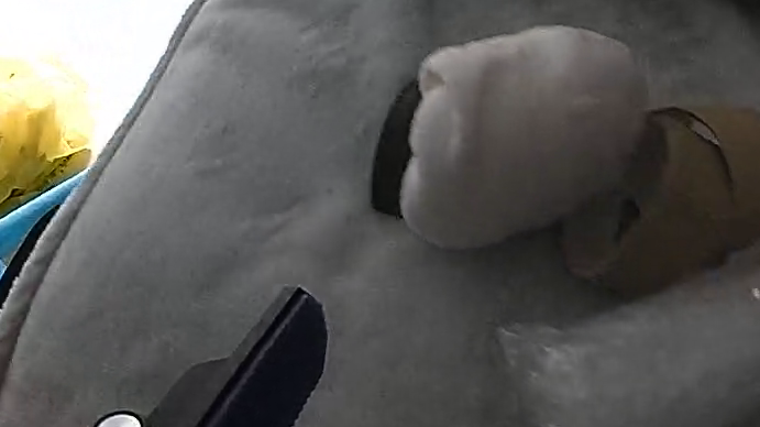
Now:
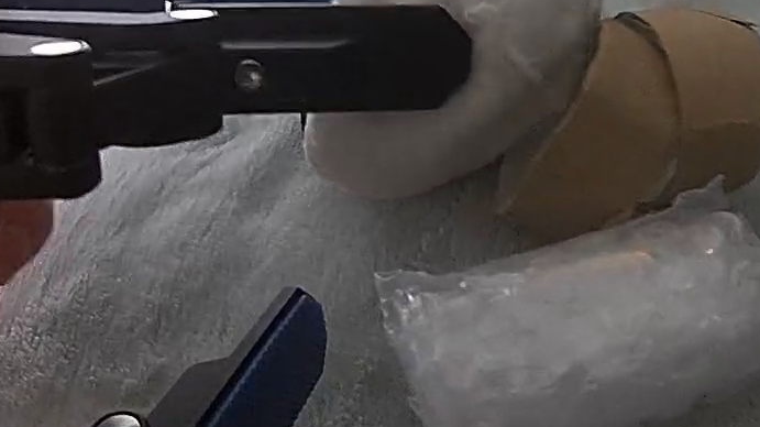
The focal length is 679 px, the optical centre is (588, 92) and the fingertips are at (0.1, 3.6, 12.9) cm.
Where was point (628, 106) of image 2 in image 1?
[697, 197]
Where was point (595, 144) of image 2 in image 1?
[671, 225]
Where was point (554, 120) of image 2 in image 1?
[621, 197]
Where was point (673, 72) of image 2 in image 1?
[730, 168]
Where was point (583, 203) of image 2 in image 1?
[658, 267]
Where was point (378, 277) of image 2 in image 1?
[503, 332]
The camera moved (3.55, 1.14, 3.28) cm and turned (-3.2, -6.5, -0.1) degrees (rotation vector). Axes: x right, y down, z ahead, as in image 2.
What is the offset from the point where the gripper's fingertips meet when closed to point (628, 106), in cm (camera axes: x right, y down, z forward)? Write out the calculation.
Match in image 1: (697, 197)
Lens distortion: small
Corrected for the turn = (697, 197) rotated by (3.2, 6.5, 0.1) degrees = (777, 161)
Parallax in x = 777 - 628 = 149 px
Pixels from centre = 777 - 588 = 189 px
Depth = (focal length · move right - pixels from centre · move ahead) / parallax = (679 · 3.55 - 189 · 3.28) / 149 = (2410.45 - 619.92) / 149 = 1790.53 / 149 = 12.0 cm
Right of the camera = (x - centre x) · depth / focal length = (628 - 588) · 12.0 / 679 = 0.7 cm
Down from the camera = (y - centre y) · depth / focal length = (106 - 92) · 12.0 / 679 = 0.2 cm
From the fingertips = (right, down, depth) - fingertips = (0.7, 0.2, 12.0) - (0.1, 3.6, 12.9) = (0.6, -3.4, -0.9) cm
Between the fingers? no
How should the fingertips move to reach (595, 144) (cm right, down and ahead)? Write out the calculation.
Match in image 1: (671, 225)
Lens distortion: small
Corrected for the turn = (671, 225) rotated by (3.2, 6.5, 0.1) degrees = (749, 188)
Parallax in x = 749 - 595 = 154 px
Pixels from centre = 749 - 588 = 161 px
Depth = (focal length · move right - pixels from centre · move ahead) / parallax = (679 · 3.55 - 161 · 3.28) / 154 = (2410.45 - 528.08) / 154 = 1882.37 / 154 = 12.2 cm
Right of the camera = (x - centre x) · depth / focal length = (595 - 588) · 12.2 / 679 = 0.1 cm
Down from the camera = (y - centre y) · depth / focal length = (144 - 92) · 12.2 / 679 = 0.9 cm
From the fingertips = (right, down, depth) - fingertips = (0.1, 0.9, 12.2) - (0.1, 3.6, 12.9) = (0.0, -2.7, -0.7) cm
Between the fingers? no
